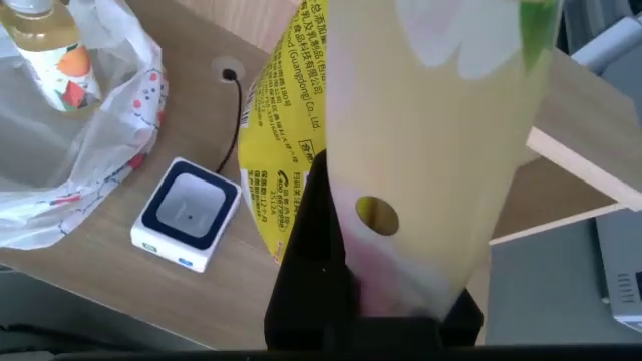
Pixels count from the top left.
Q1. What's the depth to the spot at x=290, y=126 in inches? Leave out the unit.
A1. 4.8

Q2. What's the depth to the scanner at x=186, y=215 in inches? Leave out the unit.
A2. 15.4

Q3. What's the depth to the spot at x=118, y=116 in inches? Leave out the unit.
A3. 17.3

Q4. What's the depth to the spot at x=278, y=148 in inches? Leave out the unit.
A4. 5.1

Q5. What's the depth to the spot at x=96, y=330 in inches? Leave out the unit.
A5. 35.1

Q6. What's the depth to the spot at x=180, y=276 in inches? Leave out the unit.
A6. 16.4

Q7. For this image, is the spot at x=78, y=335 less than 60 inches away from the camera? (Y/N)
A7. Y

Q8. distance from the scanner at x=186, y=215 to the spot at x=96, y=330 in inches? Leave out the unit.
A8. 30.3

